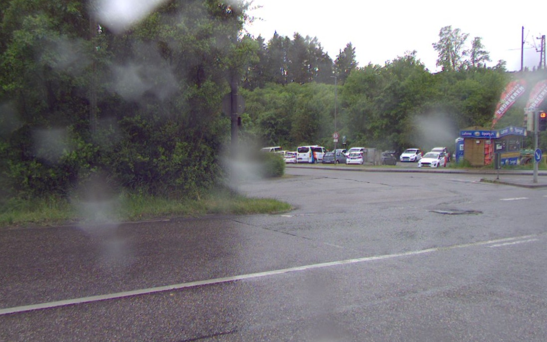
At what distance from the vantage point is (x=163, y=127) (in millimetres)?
11142

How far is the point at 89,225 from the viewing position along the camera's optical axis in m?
9.12

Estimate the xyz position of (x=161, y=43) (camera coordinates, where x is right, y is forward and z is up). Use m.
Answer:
(-2.37, 10.08, 2.59)

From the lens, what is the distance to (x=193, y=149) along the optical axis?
37.6ft

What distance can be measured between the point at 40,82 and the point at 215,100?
4245 millimetres

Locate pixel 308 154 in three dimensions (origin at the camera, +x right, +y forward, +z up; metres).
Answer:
(3.53, 53.75, 1.70)

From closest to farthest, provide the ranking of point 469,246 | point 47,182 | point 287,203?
point 469,246
point 47,182
point 287,203

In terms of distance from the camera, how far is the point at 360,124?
7259 cm

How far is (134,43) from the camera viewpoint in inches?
451

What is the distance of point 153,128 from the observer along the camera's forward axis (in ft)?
38.3

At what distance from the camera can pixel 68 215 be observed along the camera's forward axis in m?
8.64

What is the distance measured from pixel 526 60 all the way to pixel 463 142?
48.9 feet

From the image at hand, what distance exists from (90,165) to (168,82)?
2671 millimetres

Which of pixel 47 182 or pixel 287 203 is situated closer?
pixel 47 182

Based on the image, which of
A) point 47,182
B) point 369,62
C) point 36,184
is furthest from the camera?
point 369,62

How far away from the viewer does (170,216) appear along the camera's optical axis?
9.76 meters

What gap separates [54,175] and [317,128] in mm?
65577

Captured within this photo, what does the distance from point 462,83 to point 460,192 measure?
5683cm

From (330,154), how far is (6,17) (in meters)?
45.3

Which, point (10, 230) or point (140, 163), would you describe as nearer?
point (10, 230)

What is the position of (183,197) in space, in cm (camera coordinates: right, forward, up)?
(-202, 1085, -59)

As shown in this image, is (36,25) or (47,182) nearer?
(36,25)

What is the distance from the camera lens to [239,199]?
11772 millimetres
